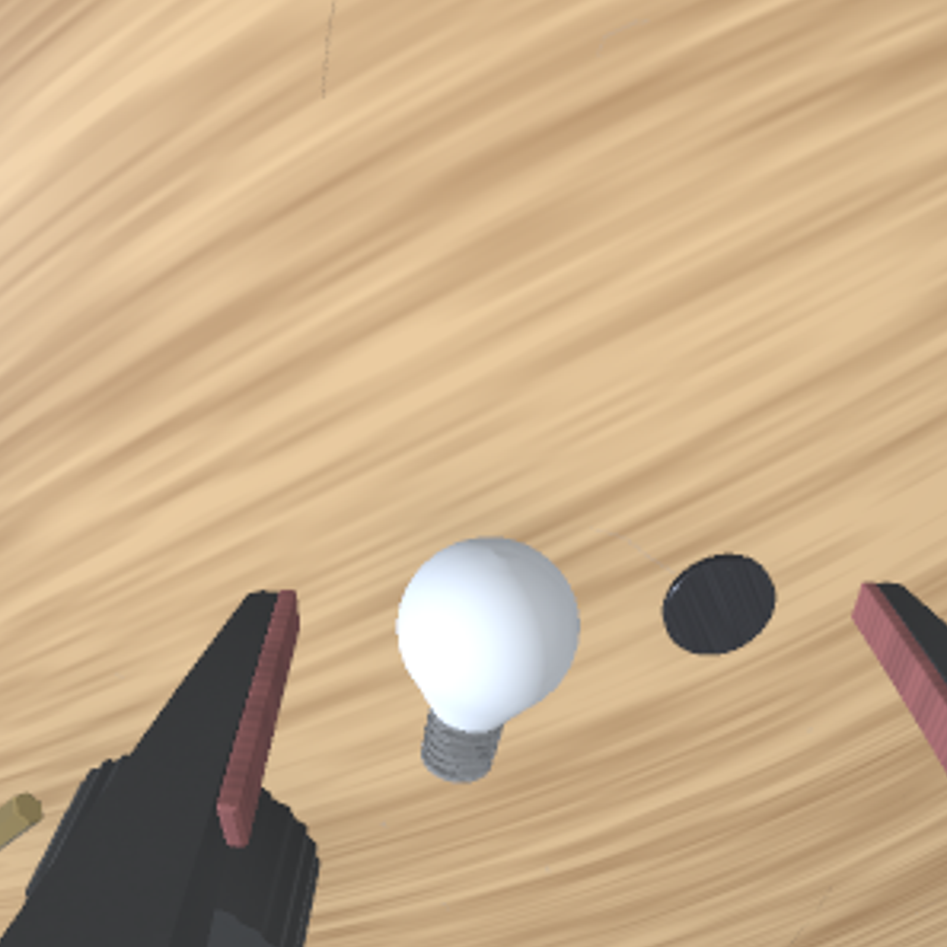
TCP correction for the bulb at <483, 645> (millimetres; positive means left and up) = 14, -4
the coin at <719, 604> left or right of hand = right
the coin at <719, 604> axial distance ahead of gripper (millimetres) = 19
